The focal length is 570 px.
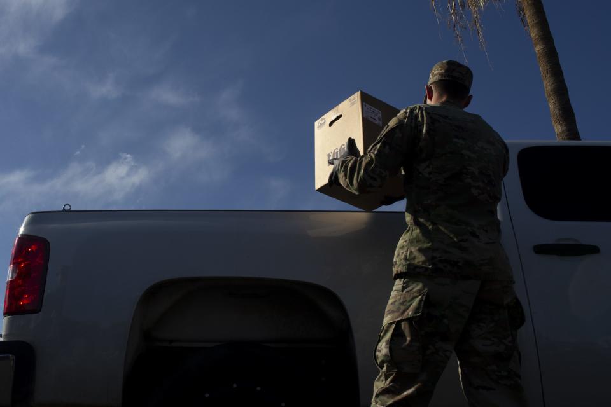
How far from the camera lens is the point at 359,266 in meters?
2.67

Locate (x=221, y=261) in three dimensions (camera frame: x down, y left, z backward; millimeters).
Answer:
(265, 386, -2645)

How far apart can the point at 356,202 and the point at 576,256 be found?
111 centimetres

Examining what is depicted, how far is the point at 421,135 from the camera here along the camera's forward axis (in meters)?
2.44

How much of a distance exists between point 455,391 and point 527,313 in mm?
477

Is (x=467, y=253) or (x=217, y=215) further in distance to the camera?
(x=217, y=215)

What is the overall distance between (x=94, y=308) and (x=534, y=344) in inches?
76.8

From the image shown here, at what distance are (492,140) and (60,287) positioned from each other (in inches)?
79.9

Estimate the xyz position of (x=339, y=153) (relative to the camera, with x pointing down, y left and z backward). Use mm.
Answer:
(-263, -179, -3020)

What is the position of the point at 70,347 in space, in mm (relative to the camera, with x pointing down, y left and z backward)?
(624, 1015, -2482)

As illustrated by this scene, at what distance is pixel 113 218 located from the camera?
2.75 meters

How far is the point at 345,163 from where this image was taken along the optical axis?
2.59m

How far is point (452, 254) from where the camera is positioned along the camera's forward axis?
224 centimetres

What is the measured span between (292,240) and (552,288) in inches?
47.8

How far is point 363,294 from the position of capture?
2.62 meters

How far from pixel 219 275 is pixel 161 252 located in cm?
29

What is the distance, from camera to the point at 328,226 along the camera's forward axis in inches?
109

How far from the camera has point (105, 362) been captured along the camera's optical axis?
2.47m

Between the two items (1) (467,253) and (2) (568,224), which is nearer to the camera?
(1) (467,253)

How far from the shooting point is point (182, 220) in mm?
2744
